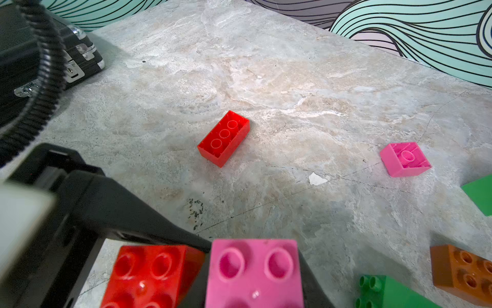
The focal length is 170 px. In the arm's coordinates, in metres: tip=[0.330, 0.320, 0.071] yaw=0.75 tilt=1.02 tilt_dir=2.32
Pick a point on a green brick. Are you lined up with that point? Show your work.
Green brick: pixel (383, 293)
Spot straight below the gripper: (250, 257)
Error right in the picture ≈ 0.093 m
Error up in the picture ≈ -0.021 m
Picture right, in the arm's axes = (cos(yaw), sin(yaw)) = (cos(0.75), sin(0.75)) = (0.732, 0.682)
Picture up, in the arm's axes = (-sin(yaw), cos(yaw)) = (-0.682, 0.732)
Move = error right * picture right + error up * picture up = 0.093 * (0.732, 0.682) + (-0.021) * (-0.682, 0.732) = (0.082, 0.048) m
Goal = tip + move = (0.330, 0.320) + (0.082, 0.048) = (0.412, 0.368) m
Length of the move = sqrt(0.082^2 + 0.048^2) = 0.095 m
Lined up (within 0.02 m)? 0.095 >= 0.02, so no
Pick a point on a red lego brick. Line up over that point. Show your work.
Red lego brick: pixel (226, 136)
Spot straight below the gripper: (250, 257)
Error right in the picture ≈ -0.031 m
Error up in the picture ≈ 0.116 m
Picture right, in the arm's axes = (cos(yaw), sin(yaw)) = (cos(0.75), sin(0.75)) = (0.732, 0.682)
Picture up, in the arm's axes = (-sin(yaw), cos(yaw)) = (-0.682, 0.732)
Move = error right * picture right + error up * picture up = -0.031 * (0.732, 0.682) + 0.116 * (-0.682, 0.732) = (-0.102, 0.064) m
Goal = tip + move = (0.330, 0.320) + (-0.102, 0.064) = (0.228, 0.384) m
Length of the move = sqrt((-0.102)^2 + 0.064^2) = 0.120 m
Already lined up (within 0.02 m)? 0.120 >= 0.02, so no
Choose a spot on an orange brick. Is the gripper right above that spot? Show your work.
Orange brick: pixel (455, 262)
Spot straight below the gripper: (250, 257)
Error right in the picture ≈ 0.169 m
Error up in the picture ≈ -0.002 m
Picture right, in the arm's axes = (cos(yaw), sin(yaw)) = (cos(0.75), sin(0.75)) = (0.732, 0.682)
Picture up, in the arm's axes = (-sin(yaw), cos(yaw)) = (-0.682, 0.732)
Move = error right * picture right + error up * picture up = 0.169 * (0.732, 0.682) + (-0.002) * (-0.682, 0.732) = (0.125, 0.114) m
Goal = tip + move = (0.330, 0.320) + (0.125, 0.114) = (0.455, 0.434) m
Length of the move = sqrt(0.125^2 + 0.114^2) = 0.169 m
Lined up (within 0.02 m)? 0.169 >= 0.02, so no
